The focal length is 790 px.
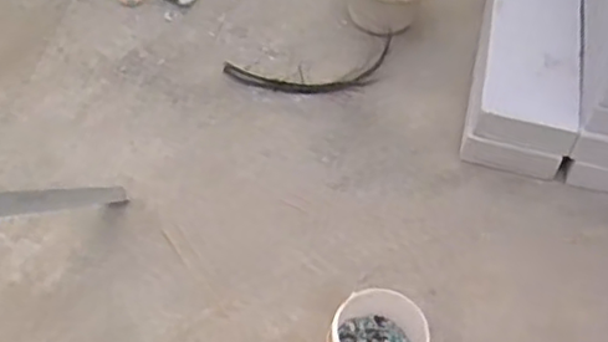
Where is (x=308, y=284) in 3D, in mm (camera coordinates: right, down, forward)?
(10, 216, 1520)

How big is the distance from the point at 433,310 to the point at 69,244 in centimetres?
71.5

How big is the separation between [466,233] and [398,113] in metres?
0.331

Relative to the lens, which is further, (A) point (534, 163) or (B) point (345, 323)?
(A) point (534, 163)

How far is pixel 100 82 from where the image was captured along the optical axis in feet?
6.021

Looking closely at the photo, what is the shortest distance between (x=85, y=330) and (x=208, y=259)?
0.258 metres

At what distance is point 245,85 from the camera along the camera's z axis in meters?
1.845

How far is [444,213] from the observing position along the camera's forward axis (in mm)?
1668

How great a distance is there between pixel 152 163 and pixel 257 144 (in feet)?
0.754

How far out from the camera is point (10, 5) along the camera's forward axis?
6.689 feet

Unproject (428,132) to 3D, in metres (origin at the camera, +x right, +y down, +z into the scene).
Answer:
(0.281, -0.087, 1.781)

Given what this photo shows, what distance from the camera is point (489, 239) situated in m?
1.631

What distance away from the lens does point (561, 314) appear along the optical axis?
1522 millimetres

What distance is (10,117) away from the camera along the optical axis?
178.0 cm

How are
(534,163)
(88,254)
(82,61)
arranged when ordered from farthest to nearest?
(82,61)
(534,163)
(88,254)

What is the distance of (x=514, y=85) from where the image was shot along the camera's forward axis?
1.724 metres

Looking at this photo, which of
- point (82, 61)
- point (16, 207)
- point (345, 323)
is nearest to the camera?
point (16, 207)

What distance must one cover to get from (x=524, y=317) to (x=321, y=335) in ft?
1.281

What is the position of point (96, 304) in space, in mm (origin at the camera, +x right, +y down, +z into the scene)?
(-385, 246, 1481)

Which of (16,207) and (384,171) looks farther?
(384,171)

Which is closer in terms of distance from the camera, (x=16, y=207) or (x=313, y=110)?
(x=16, y=207)

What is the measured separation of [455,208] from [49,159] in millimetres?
867

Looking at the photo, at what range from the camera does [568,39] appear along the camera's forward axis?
1.777 m
